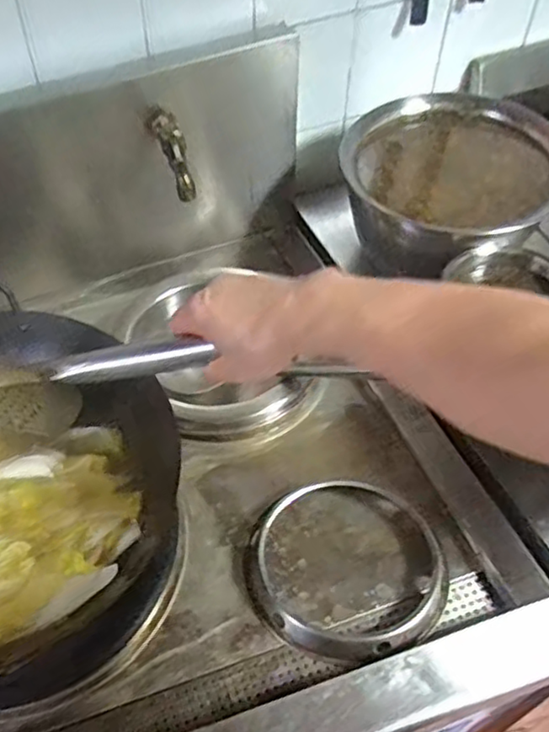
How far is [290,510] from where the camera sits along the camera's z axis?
803 millimetres

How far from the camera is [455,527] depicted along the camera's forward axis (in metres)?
0.787

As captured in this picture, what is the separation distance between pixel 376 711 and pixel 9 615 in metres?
0.374

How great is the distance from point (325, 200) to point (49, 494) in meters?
0.639

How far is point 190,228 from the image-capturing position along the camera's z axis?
1.142 m

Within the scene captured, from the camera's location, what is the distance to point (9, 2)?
84.2 cm

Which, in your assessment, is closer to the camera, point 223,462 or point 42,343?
point 42,343

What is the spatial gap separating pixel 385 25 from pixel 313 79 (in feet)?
0.375

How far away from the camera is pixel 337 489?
0.800 m

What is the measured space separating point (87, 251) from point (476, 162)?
2.034 ft

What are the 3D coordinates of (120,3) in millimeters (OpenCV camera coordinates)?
(-195, -438, 892)

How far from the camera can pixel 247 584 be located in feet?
2.396

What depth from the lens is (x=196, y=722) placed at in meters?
0.640

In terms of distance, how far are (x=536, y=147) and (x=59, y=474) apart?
29.58 inches

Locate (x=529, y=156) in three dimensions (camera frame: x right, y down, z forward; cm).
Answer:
(32.0, -25.8, 96.0)

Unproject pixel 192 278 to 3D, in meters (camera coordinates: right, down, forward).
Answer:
(-0.125, -0.125, 1.021)

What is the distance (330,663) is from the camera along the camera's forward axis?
2.241 ft

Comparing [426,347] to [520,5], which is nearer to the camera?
[426,347]

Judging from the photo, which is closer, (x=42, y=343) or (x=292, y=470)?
(x=42, y=343)

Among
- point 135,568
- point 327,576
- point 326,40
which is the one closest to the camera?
point 135,568

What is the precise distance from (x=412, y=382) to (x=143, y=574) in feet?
1.197

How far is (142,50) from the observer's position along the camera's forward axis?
929 mm

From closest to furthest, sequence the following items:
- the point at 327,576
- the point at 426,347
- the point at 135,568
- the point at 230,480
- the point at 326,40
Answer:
the point at 426,347 < the point at 135,568 < the point at 327,576 < the point at 230,480 < the point at 326,40
